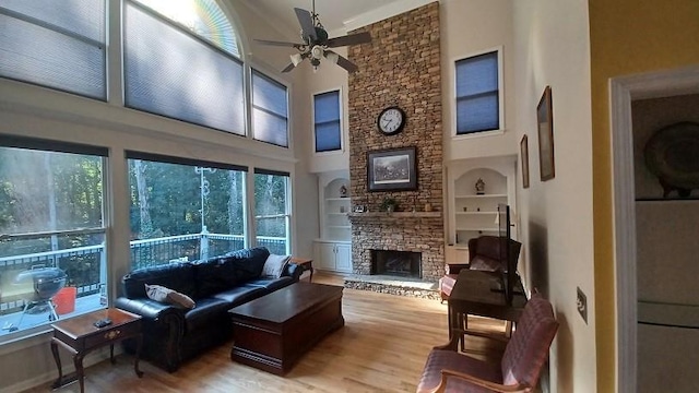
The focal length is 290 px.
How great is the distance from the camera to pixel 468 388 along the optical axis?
179cm

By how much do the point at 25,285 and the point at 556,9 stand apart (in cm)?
480

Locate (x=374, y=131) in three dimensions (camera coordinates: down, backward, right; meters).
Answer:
(-1.34, -6.02, 0.51)

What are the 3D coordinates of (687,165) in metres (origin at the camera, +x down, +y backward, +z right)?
(-0.13, -1.21, 1.40)

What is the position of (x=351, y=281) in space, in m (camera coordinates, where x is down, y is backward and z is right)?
(1.66, -5.73, 0.03)

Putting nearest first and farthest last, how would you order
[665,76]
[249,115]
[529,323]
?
[665,76], [529,323], [249,115]

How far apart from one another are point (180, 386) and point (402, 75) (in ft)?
18.9

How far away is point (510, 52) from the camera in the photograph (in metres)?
4.89

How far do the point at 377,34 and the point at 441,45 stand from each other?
134 cm

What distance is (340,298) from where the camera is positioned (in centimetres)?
372

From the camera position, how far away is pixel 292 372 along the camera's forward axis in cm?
278

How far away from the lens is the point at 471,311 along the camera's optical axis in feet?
8.11

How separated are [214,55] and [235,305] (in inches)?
151

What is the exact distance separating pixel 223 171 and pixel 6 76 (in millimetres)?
2626

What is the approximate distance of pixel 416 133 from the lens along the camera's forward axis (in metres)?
5.62

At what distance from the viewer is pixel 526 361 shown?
5.34ft

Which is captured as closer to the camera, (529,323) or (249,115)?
(529,323)

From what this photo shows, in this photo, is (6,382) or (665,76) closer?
(665,76)

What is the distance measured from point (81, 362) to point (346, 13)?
6.43 metres

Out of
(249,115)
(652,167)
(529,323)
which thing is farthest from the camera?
(249,115)

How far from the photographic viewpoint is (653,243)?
134cm

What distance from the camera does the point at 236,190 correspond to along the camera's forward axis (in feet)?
17.0
